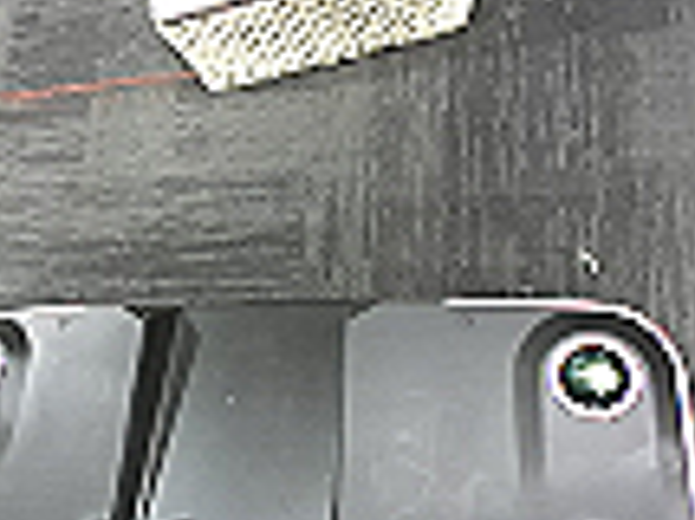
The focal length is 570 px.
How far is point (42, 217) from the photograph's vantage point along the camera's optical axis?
886mm

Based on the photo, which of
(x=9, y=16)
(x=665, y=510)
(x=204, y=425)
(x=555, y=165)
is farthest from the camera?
(x=9, y=16)

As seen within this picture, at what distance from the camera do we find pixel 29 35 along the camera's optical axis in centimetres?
98.2

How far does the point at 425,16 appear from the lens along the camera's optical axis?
2.413 ft

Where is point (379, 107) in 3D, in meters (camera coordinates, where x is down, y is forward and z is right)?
(-0.207, 0.784, 0.042)

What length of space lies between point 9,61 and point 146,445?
842 mm

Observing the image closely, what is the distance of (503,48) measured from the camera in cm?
75.8

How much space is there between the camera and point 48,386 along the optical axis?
1.616ft

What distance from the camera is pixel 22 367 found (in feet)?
1.651

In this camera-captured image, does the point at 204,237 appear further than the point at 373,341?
Yes

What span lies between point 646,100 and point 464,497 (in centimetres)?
54.0

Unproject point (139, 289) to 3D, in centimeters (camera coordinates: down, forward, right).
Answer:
(4.3, 81.1, -30.6)

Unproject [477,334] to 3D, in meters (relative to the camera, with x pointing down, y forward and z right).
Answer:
(0.055, 0.422, 0.094)

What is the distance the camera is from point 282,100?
824 millimetres

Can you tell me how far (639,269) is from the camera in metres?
0.659

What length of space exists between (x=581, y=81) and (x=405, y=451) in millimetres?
535

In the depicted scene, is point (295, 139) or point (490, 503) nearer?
point (490, 503)

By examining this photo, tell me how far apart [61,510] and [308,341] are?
0.252 meters

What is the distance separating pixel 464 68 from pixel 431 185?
164mm

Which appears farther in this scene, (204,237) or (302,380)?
(204,237)

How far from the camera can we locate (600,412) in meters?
0.380

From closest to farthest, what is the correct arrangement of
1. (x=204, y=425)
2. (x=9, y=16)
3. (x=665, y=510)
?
(x=665, y=510) < (x=204, y=425) < (x=9, y=16)

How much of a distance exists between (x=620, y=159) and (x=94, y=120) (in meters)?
0.769
